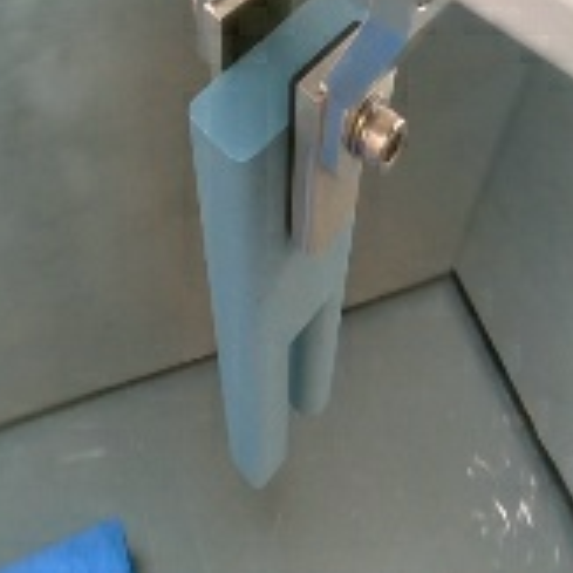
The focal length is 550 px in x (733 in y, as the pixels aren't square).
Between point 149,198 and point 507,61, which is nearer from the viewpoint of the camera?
point 149,198

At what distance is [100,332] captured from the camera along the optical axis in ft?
1.105

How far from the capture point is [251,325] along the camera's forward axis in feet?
0.567

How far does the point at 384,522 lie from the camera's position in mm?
336

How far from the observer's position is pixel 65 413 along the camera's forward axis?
0.341m

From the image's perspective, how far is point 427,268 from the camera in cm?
41.2

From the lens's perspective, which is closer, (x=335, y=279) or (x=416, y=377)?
(x=335, y=279)

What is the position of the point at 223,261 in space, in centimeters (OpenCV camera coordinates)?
(-1.8, -0.5, 15.9)

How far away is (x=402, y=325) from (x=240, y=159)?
0.292m

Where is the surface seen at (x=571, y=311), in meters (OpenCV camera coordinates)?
(0.187, 0.012, 0.368)

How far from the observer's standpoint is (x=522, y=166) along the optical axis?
40.6 centimetres

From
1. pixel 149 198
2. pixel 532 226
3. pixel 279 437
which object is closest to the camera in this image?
pixel 279 437

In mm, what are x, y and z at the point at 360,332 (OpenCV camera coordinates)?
(52, 25, 395)

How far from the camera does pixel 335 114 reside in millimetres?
125

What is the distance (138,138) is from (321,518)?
0.204m

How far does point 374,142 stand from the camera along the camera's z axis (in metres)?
0.124

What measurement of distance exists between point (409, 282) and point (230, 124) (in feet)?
0.971

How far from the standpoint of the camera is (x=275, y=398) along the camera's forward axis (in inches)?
8.32

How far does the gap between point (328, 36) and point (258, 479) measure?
0.505 ft

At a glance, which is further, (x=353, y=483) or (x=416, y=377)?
(x=416, y=377)

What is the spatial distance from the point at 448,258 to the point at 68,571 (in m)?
0.301

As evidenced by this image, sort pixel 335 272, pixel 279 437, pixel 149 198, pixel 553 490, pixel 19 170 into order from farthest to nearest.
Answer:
pixel 553 490 → pixel 149 198 → pixel 19 170 → pixel 279 437 → pixel 335 272

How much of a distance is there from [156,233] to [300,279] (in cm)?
18.3
